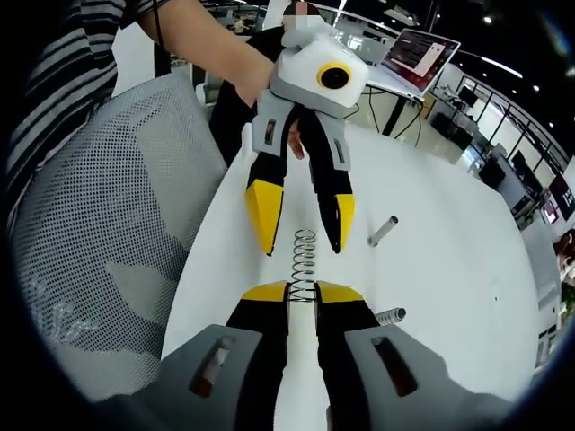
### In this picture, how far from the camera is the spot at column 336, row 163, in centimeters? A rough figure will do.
roughly 15 cm

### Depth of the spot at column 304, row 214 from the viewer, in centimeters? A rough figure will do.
roughly 27 cm

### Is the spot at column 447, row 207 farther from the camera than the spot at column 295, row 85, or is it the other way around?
the spot at column 447, row 207

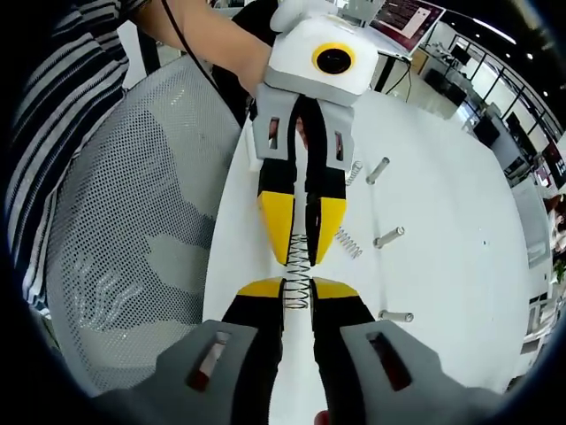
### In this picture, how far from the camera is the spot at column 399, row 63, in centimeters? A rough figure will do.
roughly 288 cm

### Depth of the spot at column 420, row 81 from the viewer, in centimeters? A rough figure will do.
roughly 274 cm

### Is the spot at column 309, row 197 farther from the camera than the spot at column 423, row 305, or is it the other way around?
the spot at column 423, row 305

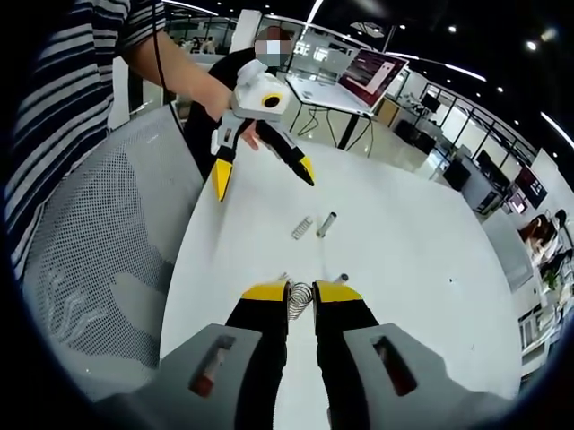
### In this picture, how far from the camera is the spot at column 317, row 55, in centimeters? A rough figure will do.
roughly 355 cm

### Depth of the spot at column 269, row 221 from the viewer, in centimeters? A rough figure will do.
roughly 35 cm

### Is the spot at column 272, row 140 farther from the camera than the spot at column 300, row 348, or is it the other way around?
the spot at column 272, row 140

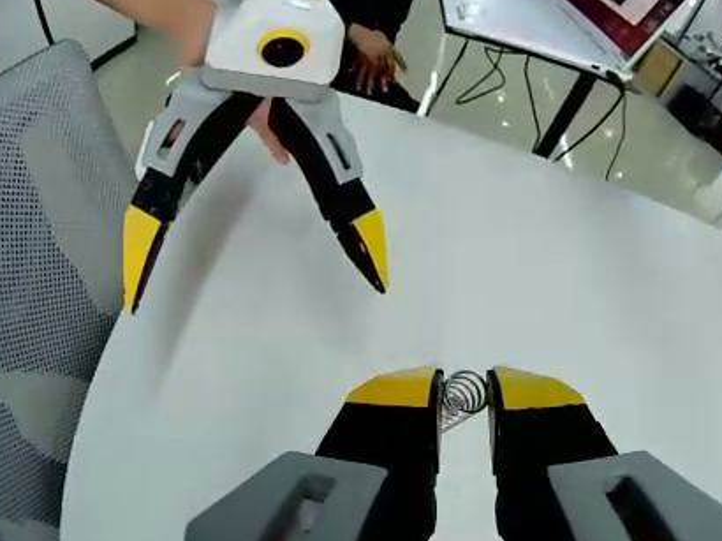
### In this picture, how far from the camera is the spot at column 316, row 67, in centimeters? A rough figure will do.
roughly 18 cm

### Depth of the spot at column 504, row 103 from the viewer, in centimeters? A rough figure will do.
roughly 194 cm

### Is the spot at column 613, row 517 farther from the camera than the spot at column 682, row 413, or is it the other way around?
the spot at column 682, row 413

